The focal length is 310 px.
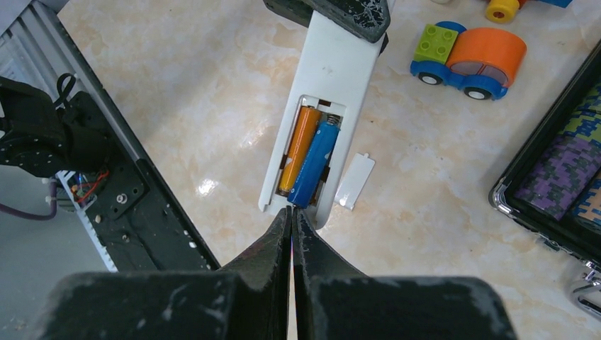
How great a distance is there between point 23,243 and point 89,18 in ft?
1.192

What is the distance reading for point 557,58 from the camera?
303 mm

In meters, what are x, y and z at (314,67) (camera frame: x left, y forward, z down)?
(-0.006, 0.145, -0.049)

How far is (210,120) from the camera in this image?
0.402 meters

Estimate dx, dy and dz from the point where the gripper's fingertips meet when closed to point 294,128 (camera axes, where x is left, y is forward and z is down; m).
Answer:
(-0.001, 0.002, -0.042)

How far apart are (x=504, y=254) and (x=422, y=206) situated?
89mm

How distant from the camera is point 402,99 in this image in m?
0.339

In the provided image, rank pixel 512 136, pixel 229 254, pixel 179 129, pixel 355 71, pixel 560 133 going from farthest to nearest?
1. pixel 179 129
2. pixel 229 254
3. pixel 512 136
4. pixel 560 133
5. pixel 355 71

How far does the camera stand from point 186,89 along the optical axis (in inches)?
16.40

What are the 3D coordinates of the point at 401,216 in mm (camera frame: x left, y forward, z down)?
(-108, 328, 47)

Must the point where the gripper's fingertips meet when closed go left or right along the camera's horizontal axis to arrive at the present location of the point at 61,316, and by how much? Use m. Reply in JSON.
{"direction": "left", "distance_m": 0.021}

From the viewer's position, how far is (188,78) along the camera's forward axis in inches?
16.43

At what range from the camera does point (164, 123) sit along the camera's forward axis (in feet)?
1.381

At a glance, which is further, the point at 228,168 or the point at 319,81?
the point at 228,168

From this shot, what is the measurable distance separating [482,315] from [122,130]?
1.627ft

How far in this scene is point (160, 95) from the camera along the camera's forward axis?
0.427 meters

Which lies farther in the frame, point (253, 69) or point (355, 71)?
point (253, 69)

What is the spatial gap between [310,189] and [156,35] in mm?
416

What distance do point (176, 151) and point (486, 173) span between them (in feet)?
1.218

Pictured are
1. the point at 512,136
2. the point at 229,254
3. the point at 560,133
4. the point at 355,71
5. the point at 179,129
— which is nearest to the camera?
the point at 355,71

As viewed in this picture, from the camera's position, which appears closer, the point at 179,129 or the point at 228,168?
the point at 228,168

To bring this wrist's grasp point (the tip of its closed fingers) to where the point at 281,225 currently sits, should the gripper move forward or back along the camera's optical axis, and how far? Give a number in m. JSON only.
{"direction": "back", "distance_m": 0.033}

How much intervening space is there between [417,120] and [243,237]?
0.798 ft

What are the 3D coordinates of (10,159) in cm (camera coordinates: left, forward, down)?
(29.8, 31.2, -1.3)

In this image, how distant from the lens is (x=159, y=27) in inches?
17.31

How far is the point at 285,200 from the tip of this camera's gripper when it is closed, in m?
0.008

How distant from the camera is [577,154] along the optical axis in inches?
9.90
